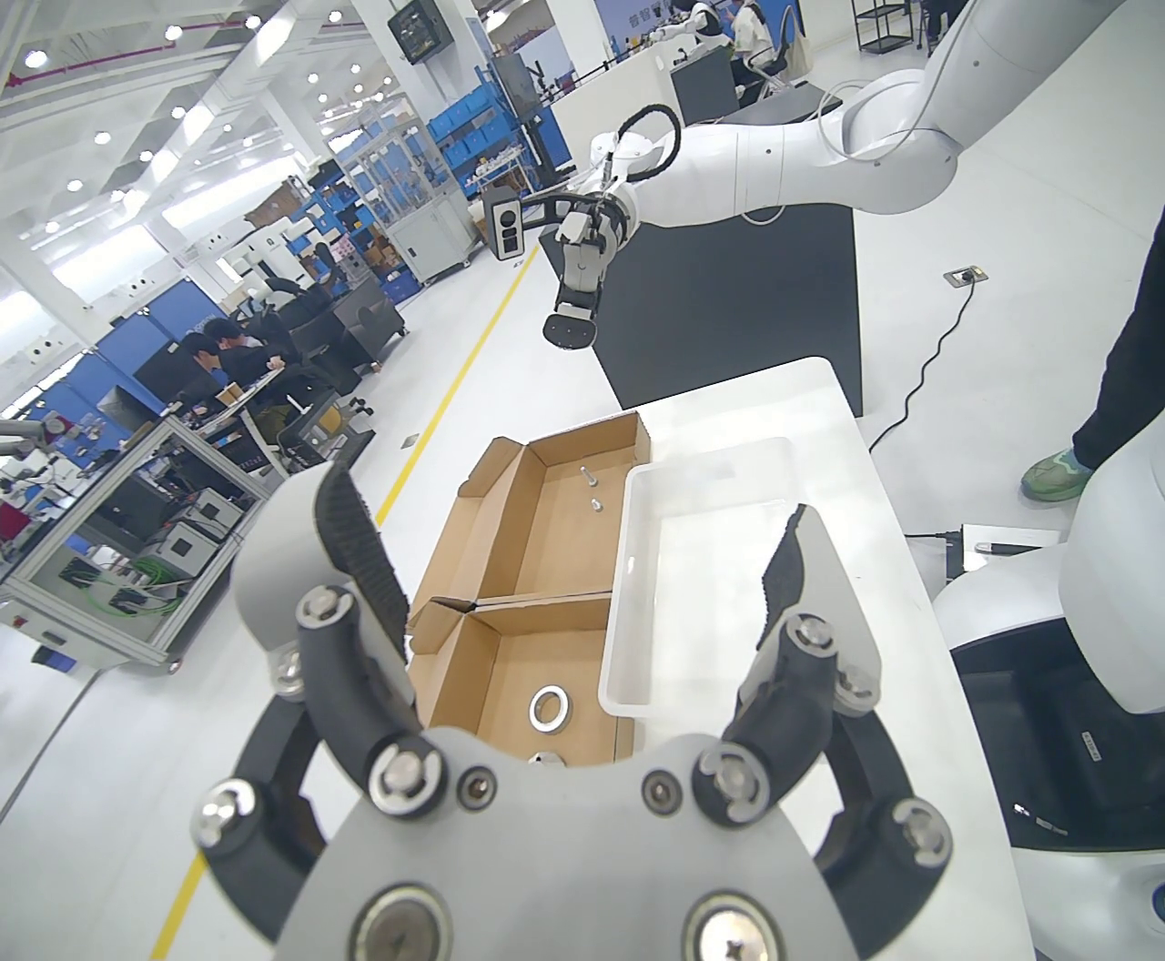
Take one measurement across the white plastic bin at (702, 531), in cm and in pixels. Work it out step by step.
Physical size ≈ 29.1 cm
Opposite edges: (683, 710), (718, 450)
Apparent size = √((718 - 683)² + (710 - 450)²) = 262 px
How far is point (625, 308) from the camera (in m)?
1.260
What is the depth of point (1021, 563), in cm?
66.0
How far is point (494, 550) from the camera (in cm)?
64.8
